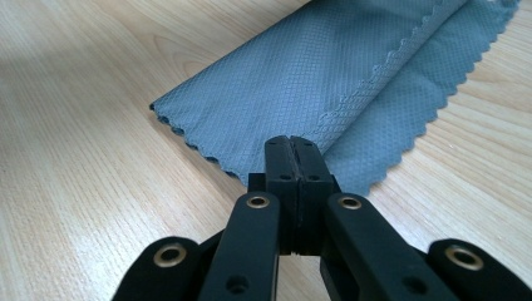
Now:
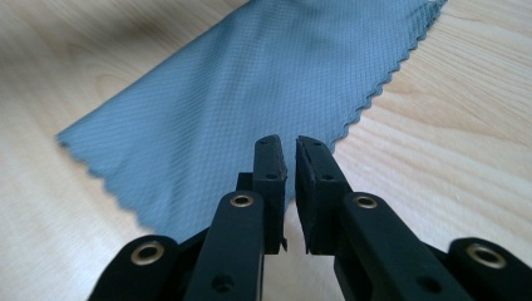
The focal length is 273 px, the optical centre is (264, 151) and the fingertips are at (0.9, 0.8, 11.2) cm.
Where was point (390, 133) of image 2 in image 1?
[481, 118]
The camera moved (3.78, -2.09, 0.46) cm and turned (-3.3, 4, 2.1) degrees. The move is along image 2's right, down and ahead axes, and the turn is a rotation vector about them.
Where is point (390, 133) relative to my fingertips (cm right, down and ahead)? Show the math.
Same point in image 1: (481, 118)
Lens distortion: small
With the camera's turn undone = (481, 118) rotated by (3.3, -4, -2.1) degrees = (452, 97)
Shift in x = 452 − 390 = 62 px
Pixels from centre = 452 − 264 = 188 px
Depth = (focal length × move right − pixels from centre × move ahead) ÷ shift = (273 × 3.78 − 188 × 0.46) ÷ 62 = (1031.94 − 86.48) ÷ 62 = 945.46 ÷ 62 = 15.2 cm
Right of the camera = (x − centre x) × depth ÷ focal length = (390 − 264) × 15.2 ÷ 273 = 7.0 cm
Down from the camera = (y − centre y) × depth ÷ focal length = (133 − 151) × 15.2 ÷ 273 = -1.0 cm
Offset = (right, down, depth) − fingertips = (7.0, -1.0, 15.2) − (0.9, 0.8, 11.2) = (6.1, -1.8, 4.0) cm
Would closing now pinch that exact spot? no
